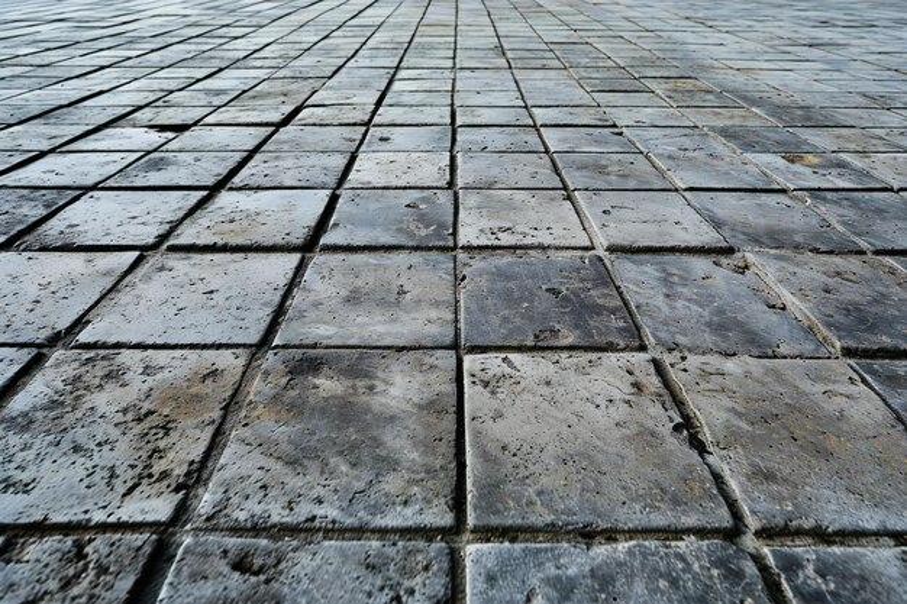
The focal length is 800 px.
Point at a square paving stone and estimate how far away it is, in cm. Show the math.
Location: (581, 446)
Opposite edges: (465, 412), (717, 493)
Apparent size = √((717 - 465)² + (493 - 412)²) = 265 px
Actual size ≈ 21.5 cm
Depth = focal length × actual size / apparent size = 800 × 21.5 / 265 = 64.9 cm
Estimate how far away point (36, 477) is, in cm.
61.9
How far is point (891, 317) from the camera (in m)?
0.835
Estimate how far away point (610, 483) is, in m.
0.620
